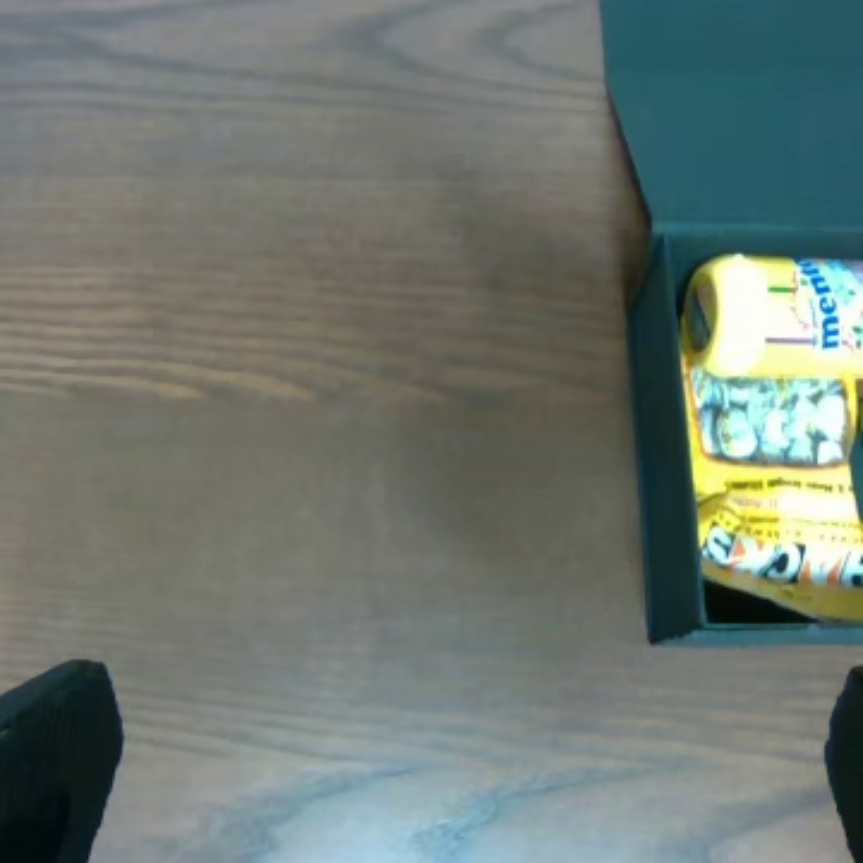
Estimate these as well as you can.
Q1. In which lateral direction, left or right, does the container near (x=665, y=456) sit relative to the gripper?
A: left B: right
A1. B

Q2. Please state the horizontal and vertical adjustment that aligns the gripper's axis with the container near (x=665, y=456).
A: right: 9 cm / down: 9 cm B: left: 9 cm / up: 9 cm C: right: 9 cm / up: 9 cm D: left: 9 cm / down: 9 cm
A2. A

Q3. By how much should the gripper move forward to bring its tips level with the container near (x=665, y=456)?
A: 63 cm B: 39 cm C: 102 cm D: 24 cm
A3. D

